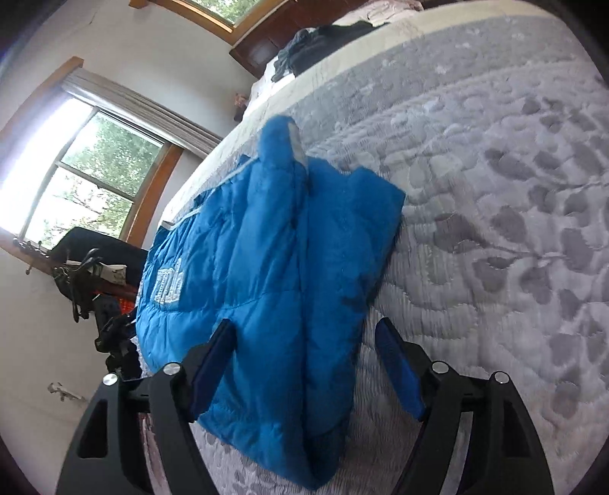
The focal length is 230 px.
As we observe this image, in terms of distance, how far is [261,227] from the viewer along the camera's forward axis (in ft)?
0.40

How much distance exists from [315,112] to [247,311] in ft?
0.84

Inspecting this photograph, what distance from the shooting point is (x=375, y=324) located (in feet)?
0.41

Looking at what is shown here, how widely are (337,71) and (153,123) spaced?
2084 millimetres

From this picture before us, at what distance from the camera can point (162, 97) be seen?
1621mm

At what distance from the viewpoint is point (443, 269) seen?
10.7 cm

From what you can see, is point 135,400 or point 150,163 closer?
point 135,400

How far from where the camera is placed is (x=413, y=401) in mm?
65

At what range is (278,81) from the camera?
158.5 cm

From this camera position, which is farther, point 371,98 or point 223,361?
point 371,98

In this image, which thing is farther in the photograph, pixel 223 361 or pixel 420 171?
pixel 420 171

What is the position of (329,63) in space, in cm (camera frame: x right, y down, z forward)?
(4.6, -35.3, 30.8)

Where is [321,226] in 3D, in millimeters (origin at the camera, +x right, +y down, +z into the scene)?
(9, -18, 123)

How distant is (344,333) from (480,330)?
0.07 metres

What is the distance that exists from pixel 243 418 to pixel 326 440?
47mm

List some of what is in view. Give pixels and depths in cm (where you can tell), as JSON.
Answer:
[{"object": "bedspread", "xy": [495, 190], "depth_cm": 9.3}, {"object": "window", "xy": [88, 178]}]

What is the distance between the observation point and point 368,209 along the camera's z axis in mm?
118

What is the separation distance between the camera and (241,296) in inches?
4.91
